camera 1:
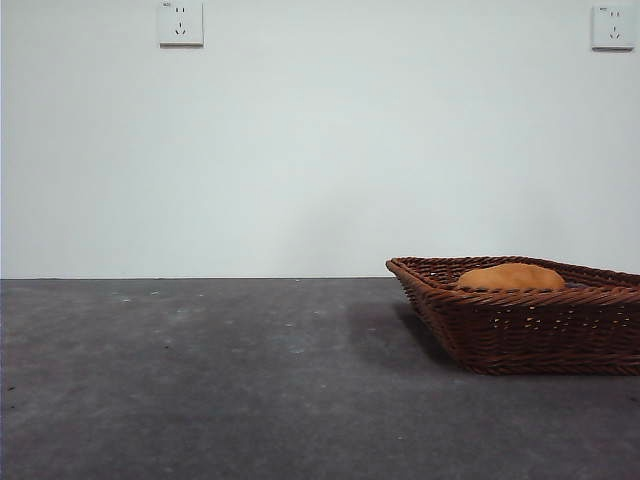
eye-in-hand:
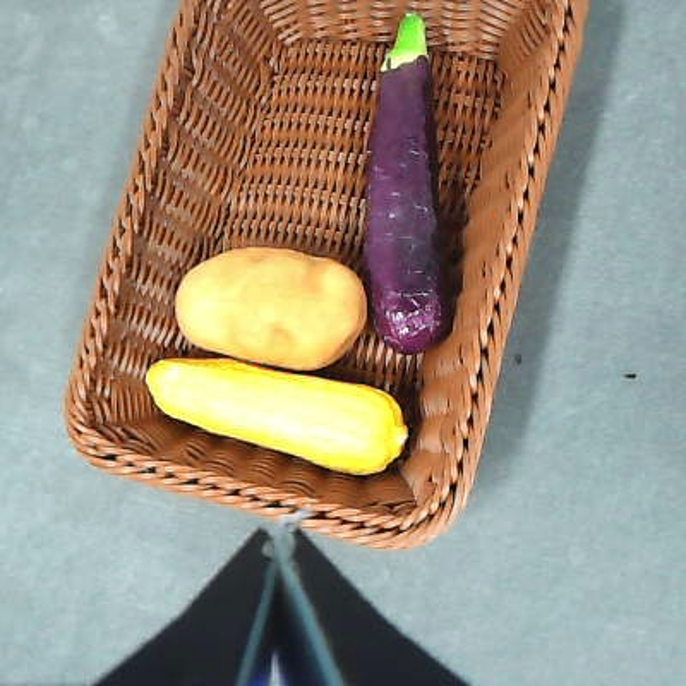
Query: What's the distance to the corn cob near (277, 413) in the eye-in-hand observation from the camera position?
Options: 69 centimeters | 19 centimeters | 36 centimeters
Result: 36 centimeters
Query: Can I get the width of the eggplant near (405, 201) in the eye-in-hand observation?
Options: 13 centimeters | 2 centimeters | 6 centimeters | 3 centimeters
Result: 3 centimeters
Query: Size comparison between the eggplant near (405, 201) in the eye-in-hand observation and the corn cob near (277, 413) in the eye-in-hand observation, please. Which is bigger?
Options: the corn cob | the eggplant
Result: the eggplant
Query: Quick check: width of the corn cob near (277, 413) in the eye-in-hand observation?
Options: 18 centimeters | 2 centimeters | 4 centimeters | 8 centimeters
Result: 4 centimeters
